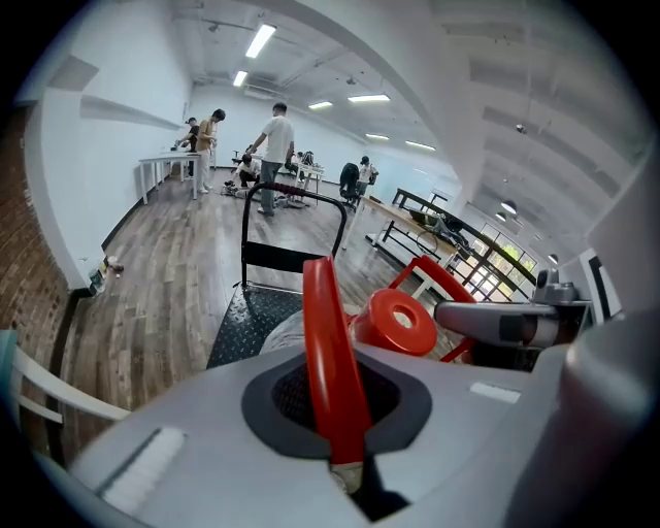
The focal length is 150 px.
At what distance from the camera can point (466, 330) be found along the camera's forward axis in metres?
0.09

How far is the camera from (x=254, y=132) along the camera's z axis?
13.139 feet

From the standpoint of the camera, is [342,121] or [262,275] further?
[342,121]

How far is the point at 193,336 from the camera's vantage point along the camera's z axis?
0.70 meters

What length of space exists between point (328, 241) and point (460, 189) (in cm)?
594.5

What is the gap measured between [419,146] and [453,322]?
6.93 metres

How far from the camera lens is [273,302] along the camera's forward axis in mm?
912

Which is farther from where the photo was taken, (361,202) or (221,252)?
(361,202)

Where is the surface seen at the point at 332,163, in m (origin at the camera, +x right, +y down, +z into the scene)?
(0.149, -4.143, 5.761)

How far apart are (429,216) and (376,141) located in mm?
6171

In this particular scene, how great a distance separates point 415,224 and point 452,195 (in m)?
5.55

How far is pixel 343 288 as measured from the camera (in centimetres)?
147.5

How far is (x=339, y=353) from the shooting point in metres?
0.07

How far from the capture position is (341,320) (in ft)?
0.26

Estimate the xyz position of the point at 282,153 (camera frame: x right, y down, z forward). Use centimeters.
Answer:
(-63.8, -151.1, 181.2)

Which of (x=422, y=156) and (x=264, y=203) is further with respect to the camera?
(x=422, y=156)

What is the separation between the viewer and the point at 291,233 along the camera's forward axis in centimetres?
201.6
